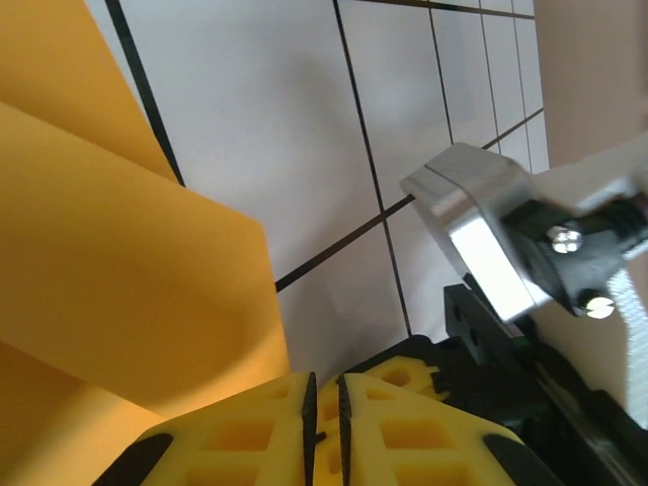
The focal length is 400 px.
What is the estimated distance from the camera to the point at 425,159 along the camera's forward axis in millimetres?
232

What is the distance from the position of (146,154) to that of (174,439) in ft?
0.240

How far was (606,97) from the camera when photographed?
0.483 m

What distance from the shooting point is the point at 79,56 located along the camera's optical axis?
0.093m

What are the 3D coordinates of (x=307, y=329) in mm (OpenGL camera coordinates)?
(-6, -32, -154)

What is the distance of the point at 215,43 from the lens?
123 millimetres

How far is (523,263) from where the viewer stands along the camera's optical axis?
96 mm

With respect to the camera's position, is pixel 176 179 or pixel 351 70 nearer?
pixel 176 179

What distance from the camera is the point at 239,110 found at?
0.427 ft

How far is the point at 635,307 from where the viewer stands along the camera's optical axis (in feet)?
0.303

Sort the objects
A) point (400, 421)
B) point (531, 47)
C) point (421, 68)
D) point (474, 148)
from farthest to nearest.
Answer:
point (531, 47), point (421, 68), point (474, 148), point (400, 421)

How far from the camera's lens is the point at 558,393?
0.117 meters

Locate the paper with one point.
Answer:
(131, 264)

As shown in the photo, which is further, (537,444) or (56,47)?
(537,444)

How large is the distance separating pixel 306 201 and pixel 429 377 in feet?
0.250

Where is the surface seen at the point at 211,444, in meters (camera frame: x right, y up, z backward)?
(-0.018, -0.033, -0.065)

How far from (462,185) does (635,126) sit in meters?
0.531

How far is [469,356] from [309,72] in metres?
0.120
